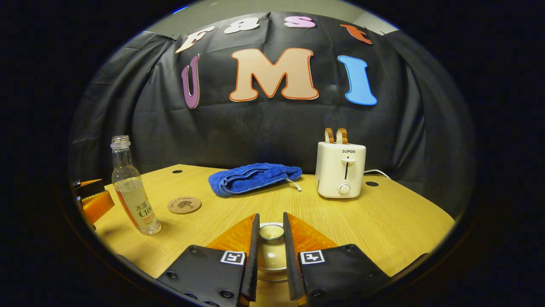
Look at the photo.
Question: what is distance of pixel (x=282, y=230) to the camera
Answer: 114 millimetres

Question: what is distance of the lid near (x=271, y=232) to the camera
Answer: 112 millimetres

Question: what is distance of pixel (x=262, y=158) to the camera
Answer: 613 millimetres

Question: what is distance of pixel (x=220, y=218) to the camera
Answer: 255 millimetres

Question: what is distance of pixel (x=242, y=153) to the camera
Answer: 618 millimetres

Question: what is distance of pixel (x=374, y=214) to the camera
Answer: 237 millimetres

